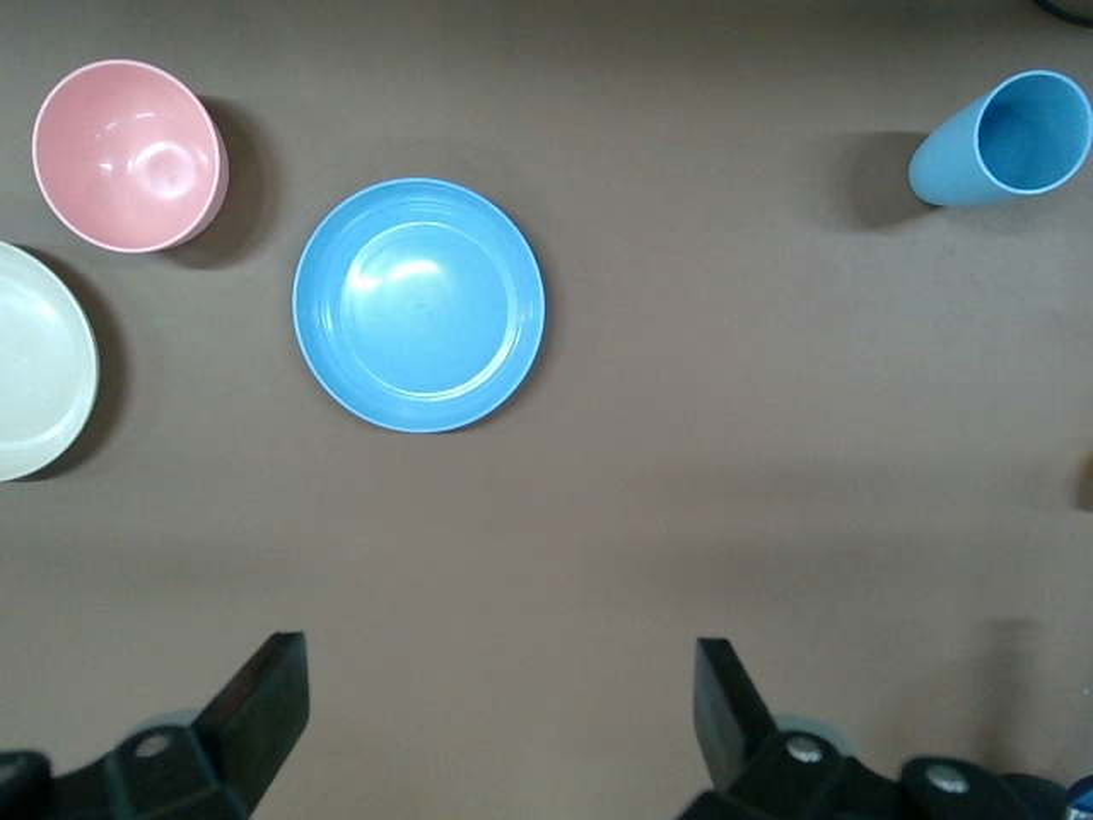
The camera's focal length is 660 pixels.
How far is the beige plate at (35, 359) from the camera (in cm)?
54.4
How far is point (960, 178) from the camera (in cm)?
46.4
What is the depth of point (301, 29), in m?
0.519
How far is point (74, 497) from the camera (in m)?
0.563
